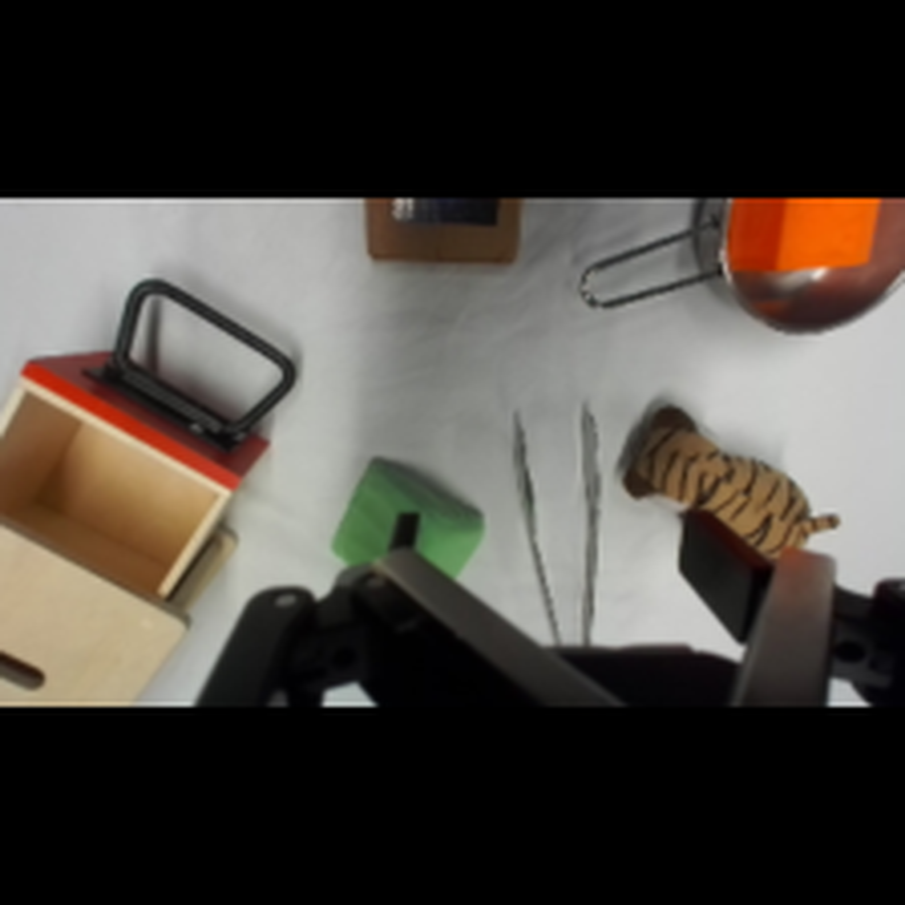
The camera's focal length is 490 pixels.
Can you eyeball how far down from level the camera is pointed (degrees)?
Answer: 71
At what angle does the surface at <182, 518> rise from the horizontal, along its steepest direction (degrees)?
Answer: 2
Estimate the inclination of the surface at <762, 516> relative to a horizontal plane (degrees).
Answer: 15
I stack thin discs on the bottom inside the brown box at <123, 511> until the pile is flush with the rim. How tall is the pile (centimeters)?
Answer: 9
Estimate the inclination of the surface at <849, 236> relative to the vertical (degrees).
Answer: 87
